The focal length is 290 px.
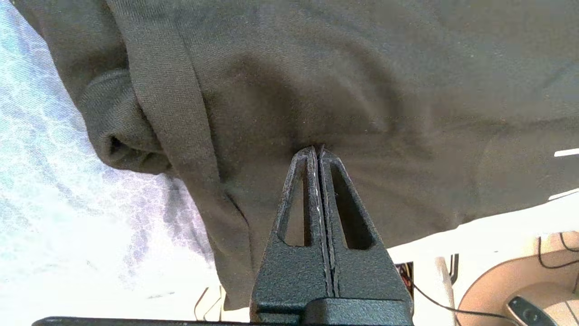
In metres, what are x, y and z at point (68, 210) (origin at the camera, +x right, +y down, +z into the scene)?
(-0.089, 0.018, 0.118)

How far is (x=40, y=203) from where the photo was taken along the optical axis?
4.50 inches

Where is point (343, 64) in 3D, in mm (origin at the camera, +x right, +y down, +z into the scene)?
(21, -39, 113)

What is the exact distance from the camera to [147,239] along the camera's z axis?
13.4cm

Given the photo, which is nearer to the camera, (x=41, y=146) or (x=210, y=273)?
(x=41, y=146)

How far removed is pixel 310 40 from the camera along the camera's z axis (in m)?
0.11

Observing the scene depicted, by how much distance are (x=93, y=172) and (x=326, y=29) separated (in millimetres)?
105

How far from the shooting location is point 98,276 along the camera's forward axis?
140mm

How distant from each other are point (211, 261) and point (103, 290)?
0.181 ft

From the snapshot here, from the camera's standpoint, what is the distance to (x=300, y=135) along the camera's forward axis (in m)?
0.12

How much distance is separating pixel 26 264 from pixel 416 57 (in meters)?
0.19

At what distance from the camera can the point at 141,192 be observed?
0.12 metres

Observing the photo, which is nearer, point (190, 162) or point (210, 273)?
point (190, 162)

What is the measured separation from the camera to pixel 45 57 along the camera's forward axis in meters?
0.10

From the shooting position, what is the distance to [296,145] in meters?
0.12

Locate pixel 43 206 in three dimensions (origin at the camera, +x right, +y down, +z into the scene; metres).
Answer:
(-0.097, 0.016, 0.115)

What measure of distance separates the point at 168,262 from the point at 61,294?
5.3 cm

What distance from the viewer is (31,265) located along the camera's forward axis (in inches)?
5.02

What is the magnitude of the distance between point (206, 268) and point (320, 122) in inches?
3.76

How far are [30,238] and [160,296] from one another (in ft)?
0.22
